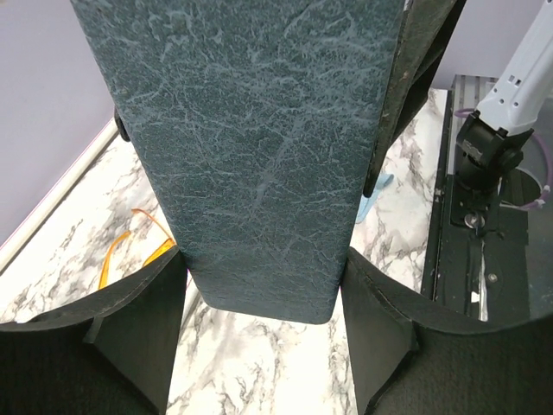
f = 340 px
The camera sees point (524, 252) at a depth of 51.4 cm.
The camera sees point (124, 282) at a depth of 10.1 cm.
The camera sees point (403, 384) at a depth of 7.0 cm.
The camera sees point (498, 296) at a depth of 48.1 cm.
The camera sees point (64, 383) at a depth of 6.2 cm.
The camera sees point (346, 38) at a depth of 6.9 cm.
